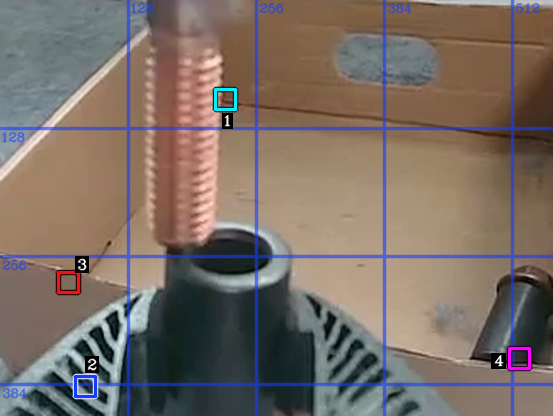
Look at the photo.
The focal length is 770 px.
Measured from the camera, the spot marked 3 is 229 millimetres away.
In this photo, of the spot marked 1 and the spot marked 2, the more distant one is the spot marked 1.
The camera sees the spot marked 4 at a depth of 245 millimetres.
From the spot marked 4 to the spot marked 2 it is 176 millimetres.
